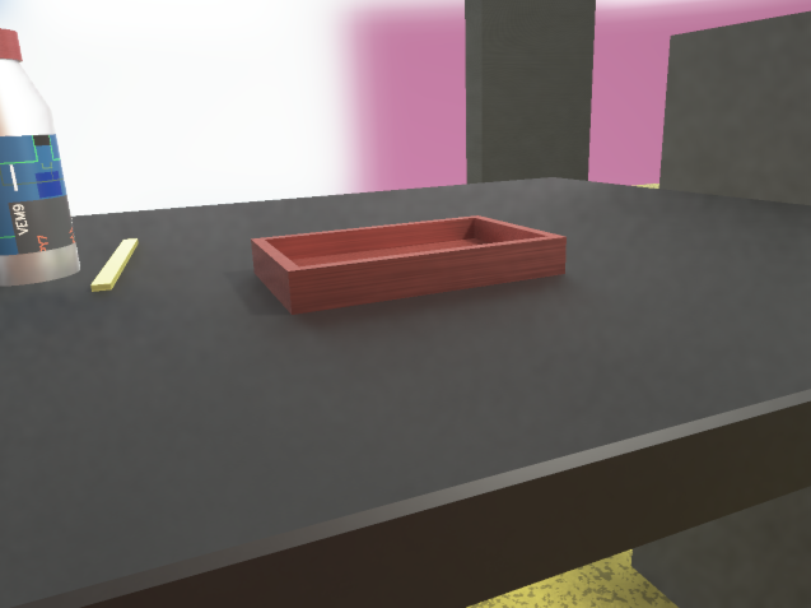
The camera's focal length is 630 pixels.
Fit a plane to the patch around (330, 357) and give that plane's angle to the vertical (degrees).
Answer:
90°
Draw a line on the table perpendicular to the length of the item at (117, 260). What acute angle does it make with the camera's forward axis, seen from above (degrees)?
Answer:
73°
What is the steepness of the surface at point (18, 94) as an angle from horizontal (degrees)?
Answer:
65°
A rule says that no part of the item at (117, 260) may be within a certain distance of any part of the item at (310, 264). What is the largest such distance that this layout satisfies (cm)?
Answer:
6.5 cm
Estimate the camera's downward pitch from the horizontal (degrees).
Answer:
16°
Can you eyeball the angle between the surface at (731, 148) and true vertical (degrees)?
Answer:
0°
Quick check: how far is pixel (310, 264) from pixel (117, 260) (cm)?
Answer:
11.6 cm
